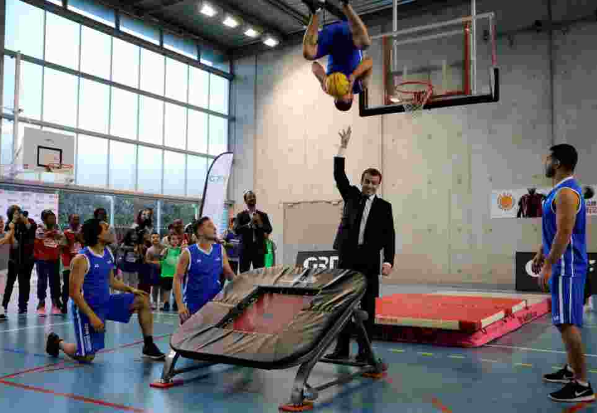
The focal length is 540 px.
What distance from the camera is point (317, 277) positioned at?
442cm

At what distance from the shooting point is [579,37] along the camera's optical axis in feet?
45.9

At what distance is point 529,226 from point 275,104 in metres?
9.15

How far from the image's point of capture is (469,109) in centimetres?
1515

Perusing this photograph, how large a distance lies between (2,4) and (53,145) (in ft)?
13.5

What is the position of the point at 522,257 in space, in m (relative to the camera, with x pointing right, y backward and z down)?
(5.25, -12.58, 1.20)

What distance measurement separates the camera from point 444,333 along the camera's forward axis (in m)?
5.75

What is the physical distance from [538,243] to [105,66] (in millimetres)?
12949

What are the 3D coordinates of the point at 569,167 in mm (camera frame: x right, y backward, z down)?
(1876, -3709, -273)

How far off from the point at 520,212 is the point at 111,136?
37.9ft

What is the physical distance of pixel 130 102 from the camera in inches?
643

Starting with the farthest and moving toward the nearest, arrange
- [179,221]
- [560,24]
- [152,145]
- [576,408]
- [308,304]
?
[152,145]
[560,24]
[179,221]
[308,304]
[576,408]

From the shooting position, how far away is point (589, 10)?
13868 mm

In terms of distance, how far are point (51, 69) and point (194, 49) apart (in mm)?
5594

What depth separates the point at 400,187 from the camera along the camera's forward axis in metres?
16.0

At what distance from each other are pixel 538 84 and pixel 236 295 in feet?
41.6

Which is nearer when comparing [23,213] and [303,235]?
[23,213]

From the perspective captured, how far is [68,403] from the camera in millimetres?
3589

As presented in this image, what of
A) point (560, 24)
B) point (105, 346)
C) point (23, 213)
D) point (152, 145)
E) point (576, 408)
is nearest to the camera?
point (576, 408)

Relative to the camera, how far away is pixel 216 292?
17.2ft

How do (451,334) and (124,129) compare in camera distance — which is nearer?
(451,334)

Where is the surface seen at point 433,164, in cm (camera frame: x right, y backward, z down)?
(389, -1554, -121)
